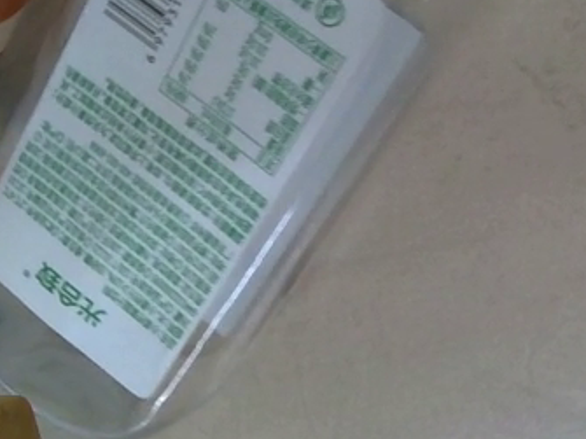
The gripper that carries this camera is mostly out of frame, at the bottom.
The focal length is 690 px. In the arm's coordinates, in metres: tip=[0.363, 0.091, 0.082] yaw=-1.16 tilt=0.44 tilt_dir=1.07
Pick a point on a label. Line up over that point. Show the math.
Label: pixel (223, 51)
Where the gripper would land: (472, 293)
Error right in the image ≈ -0.039 m
Error up in the image ≈ 0.053 m
Image right, in the arm's axes = (cos(yaw), sin(yaw)) = (cos(-1.16), sin(-1.16)) = (0.399, -0.917)
Image up, in the arm's axes = (-sin(yaw), cos(yaw)) = (0.917, 0.399)
Move = error right × image right + error up × image up = -0.039 × (0.399, -0.917) + 0.053 × (0.917, 0.399) = (0.033, 0.057) m
Goal = tip + move = (0.363, 0.091) + (0.033, 0.057) = (0.396, 0.148) m
Length of the move = √(0.033² + 0.057²) = 0.066 m
Lined up before moving (within 0.02 m)? 0.066 ≥ 0.02, so no
